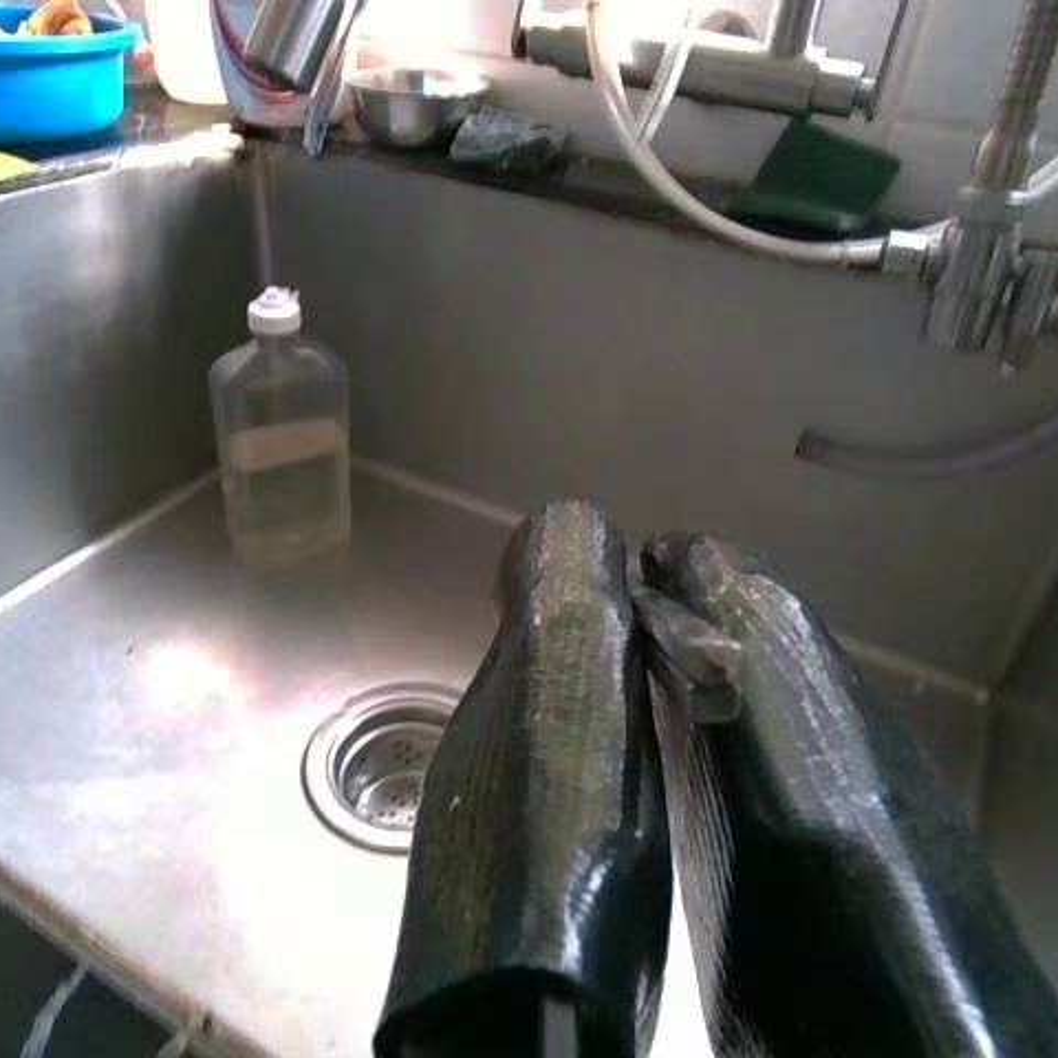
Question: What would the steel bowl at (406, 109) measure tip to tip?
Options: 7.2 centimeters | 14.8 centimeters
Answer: 7.2 centimeters

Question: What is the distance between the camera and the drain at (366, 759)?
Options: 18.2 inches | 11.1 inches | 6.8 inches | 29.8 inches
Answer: 18.2 inches

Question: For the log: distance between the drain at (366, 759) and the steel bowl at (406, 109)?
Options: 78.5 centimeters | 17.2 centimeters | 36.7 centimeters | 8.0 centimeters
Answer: 36.7 centimeters

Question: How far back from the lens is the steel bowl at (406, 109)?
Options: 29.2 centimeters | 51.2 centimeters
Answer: 51.2 centimeters

